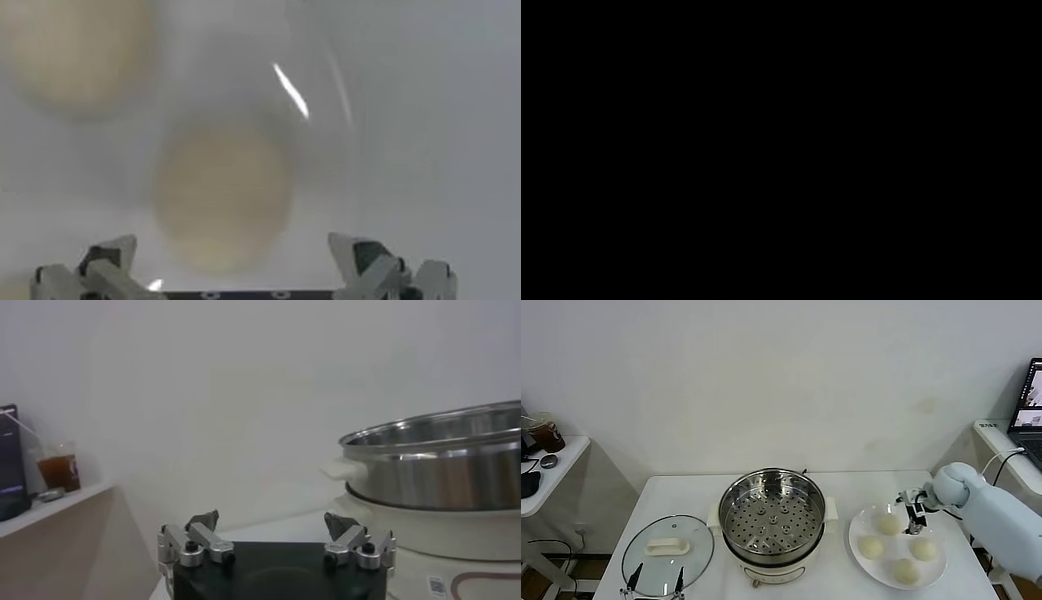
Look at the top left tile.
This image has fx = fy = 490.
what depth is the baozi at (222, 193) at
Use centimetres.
Its depth is about 28 centimetres.

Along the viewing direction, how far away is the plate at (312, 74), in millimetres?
The depth is 282 millimetres.

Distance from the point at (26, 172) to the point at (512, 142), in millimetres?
Straight line: 321 millimetres.

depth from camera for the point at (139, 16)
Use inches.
Maybe 10 inches.

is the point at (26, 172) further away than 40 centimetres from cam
no

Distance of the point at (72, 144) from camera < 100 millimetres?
no

